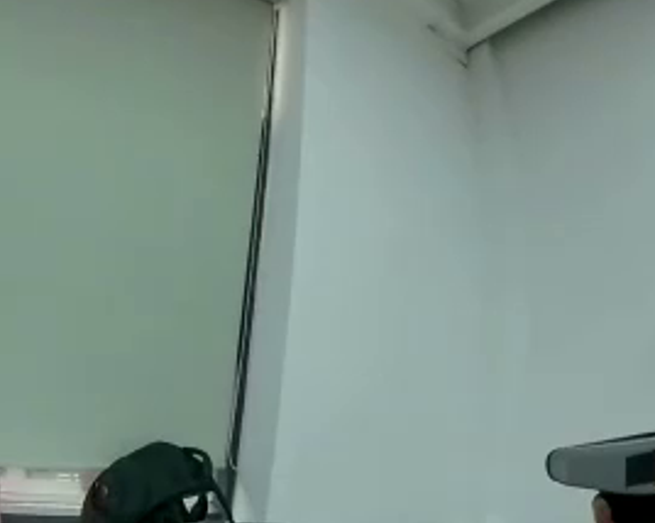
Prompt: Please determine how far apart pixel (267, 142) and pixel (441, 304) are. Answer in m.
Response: ~0.89 m

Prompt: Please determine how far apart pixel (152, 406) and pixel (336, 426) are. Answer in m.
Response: ~0.57 m

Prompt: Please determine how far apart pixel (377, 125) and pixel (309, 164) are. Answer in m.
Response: ~0.40 m

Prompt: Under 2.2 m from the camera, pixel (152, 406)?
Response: yes

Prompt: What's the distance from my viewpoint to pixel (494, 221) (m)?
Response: ~1.77 m

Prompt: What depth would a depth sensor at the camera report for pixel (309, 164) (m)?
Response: ~1.20 m

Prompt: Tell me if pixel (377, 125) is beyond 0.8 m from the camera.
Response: yes

